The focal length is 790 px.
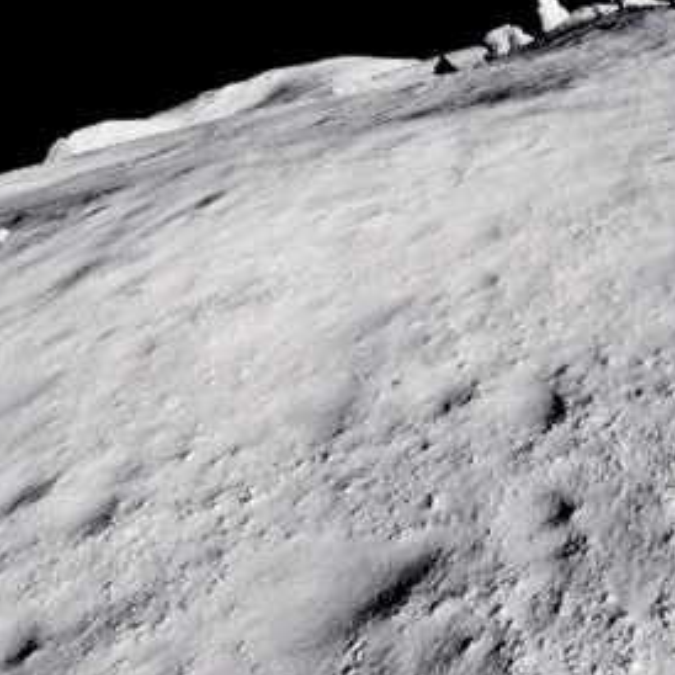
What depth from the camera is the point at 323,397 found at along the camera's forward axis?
8165 mm

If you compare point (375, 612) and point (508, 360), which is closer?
point (375, 612)

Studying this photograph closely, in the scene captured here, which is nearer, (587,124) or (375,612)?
(375,612)

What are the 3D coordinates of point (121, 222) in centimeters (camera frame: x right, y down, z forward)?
(-332, -182, 1408)

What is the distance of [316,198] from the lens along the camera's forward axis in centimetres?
1304

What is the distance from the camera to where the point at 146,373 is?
9.55 m

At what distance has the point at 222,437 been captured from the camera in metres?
8.05

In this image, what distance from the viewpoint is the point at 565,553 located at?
17.3 ft

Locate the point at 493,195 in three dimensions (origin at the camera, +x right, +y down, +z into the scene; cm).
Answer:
(242, -214, 1184)

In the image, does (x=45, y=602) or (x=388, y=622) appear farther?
(x=45, y=602)

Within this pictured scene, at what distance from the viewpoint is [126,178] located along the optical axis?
24908mm

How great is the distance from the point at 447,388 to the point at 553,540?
2.55 m

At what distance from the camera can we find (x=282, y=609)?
5.78 m

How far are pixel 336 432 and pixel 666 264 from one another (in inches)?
169

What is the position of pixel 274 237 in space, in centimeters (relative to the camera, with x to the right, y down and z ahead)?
(-79, -142, 1201)

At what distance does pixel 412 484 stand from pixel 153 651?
2251mm

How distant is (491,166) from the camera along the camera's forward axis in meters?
13.1

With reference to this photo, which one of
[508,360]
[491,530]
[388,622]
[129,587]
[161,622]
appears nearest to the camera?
[388,622]

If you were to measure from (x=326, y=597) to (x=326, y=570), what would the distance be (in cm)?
28

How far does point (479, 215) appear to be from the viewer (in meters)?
11.3

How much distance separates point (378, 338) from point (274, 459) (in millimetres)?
2027

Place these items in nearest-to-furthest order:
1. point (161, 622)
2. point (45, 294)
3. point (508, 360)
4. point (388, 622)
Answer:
1. point (388, 622)
2. point (161, 622)
3. point (508, 360)
4. point (45, 294)

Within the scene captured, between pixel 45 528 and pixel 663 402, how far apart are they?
5.59m
